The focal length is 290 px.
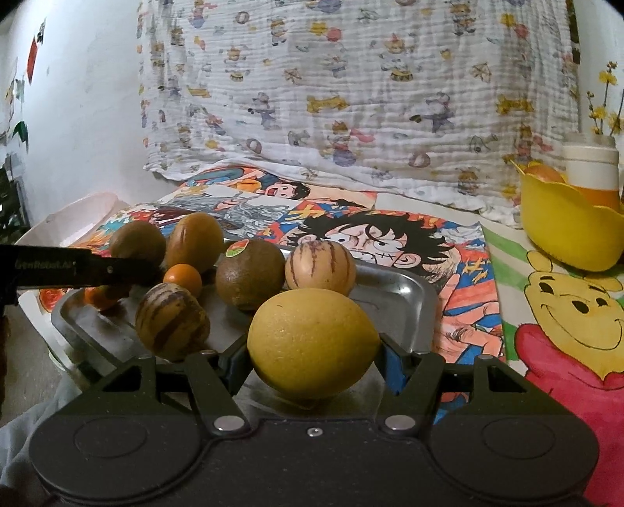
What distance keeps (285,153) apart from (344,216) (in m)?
0.216

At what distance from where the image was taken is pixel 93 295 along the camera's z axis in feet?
0.652

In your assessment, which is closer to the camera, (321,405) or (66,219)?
(321,405)

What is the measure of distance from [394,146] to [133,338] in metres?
0.442

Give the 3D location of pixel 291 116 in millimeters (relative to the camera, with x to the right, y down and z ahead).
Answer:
(-42, -272, 472)

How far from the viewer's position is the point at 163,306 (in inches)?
5.93

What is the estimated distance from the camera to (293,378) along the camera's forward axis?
108mm

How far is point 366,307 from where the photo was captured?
227mm

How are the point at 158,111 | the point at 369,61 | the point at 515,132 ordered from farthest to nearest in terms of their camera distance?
the point at 158,111 > the point at 369,61 > the point at 515,132

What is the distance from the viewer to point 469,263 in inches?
10.22

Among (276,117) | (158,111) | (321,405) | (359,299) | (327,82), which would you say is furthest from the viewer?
(158,111)

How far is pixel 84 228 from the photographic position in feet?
3.123

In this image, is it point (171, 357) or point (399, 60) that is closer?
point (171, 357)

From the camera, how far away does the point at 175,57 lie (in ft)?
1.669

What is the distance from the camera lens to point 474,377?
72 millimetres

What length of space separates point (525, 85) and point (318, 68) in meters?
0.344

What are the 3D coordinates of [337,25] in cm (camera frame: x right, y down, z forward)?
(3.7, -40.4, 35.9)

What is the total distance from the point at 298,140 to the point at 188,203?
22.3 centimetres

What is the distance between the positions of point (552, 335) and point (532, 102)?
1.213 ft

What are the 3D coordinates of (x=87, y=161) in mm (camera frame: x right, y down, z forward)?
(-983, -463, 909)

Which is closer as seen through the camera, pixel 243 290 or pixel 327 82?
pixel 243 290

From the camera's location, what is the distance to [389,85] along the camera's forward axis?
38.5 cm

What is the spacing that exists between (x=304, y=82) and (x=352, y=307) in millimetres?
459
